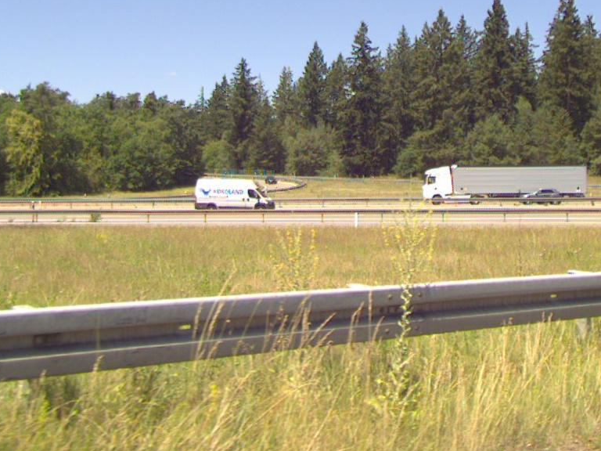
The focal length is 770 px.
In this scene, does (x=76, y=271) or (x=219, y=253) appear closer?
(x=76, y=271)

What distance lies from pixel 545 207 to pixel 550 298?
55392 millimetres

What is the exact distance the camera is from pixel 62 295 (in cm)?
863

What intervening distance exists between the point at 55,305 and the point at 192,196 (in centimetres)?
5496

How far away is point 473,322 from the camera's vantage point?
189 inches

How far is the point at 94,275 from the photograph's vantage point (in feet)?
31.2

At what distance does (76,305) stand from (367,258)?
7174 mm

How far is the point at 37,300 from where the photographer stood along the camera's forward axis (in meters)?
8.30

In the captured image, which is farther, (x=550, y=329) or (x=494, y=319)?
(x=550, y=329)

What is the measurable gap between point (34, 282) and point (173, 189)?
54.3m

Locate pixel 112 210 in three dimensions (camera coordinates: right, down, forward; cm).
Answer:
(-1498, -127, 6195)

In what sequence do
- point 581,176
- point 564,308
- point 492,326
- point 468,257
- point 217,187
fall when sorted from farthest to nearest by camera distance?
point 581,176, point 217,187, point 468,257, point 492,326, point 564,308

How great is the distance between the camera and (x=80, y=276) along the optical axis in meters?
9.68

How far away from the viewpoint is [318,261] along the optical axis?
13.8m

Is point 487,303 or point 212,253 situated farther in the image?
point 212,253

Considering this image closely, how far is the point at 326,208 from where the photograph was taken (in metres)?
60.0

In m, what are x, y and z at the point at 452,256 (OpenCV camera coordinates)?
(3.01, 0.56, 15.17)

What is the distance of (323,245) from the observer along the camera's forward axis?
56.7ft

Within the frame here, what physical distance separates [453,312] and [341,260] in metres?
9.57

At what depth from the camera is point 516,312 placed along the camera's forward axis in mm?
5071

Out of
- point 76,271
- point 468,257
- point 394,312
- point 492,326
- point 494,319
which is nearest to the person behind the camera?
point 394,312

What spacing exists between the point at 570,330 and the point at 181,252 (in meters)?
9.23

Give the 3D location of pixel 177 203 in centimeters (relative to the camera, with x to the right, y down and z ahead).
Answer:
(-997, -175, 6287)
